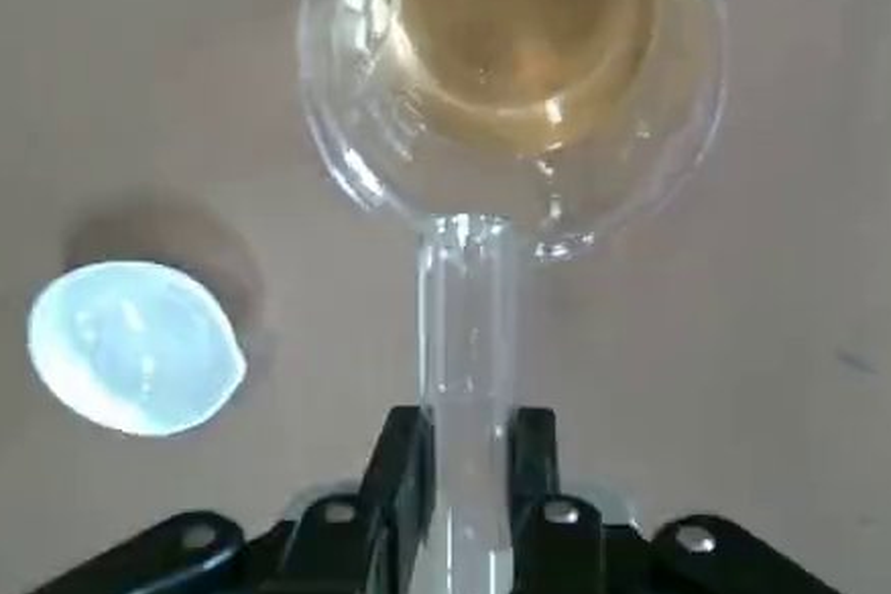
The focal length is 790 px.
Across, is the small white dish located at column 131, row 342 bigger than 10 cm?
no
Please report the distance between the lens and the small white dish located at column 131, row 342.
0.26 m
